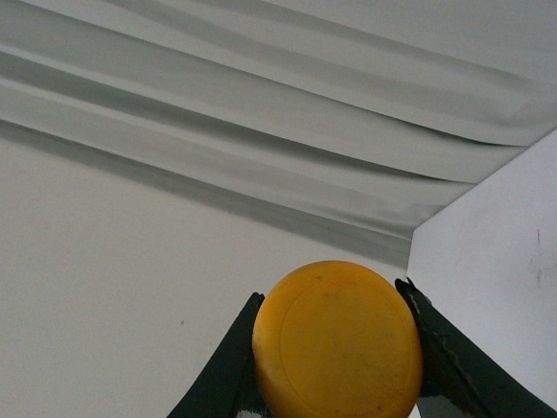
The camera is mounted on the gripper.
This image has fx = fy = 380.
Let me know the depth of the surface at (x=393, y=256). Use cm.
Roughly 83.4 cm from the viewpoint.
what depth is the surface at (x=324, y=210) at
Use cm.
Maybe 81.7 cm.
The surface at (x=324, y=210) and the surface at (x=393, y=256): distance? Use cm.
Looks like 18.6 cm.
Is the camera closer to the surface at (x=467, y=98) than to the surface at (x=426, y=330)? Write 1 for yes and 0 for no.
0
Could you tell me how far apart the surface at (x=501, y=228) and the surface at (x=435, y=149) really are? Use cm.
Approximately 14.2 cm.
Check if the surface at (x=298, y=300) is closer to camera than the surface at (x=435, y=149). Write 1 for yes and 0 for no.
1
